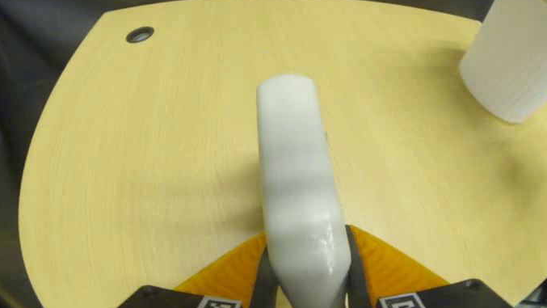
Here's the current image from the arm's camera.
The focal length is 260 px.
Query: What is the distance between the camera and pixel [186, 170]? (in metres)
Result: 0.259 m
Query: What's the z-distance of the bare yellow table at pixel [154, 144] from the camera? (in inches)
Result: 10.7 in
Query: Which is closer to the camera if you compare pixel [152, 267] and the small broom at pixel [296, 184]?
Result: the small broom at pixel [296, 184]
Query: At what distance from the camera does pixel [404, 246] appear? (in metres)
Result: 0.225 m
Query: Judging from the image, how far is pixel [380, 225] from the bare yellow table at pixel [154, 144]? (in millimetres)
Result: 260 mm
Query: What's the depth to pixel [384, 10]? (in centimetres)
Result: 48.6 cm
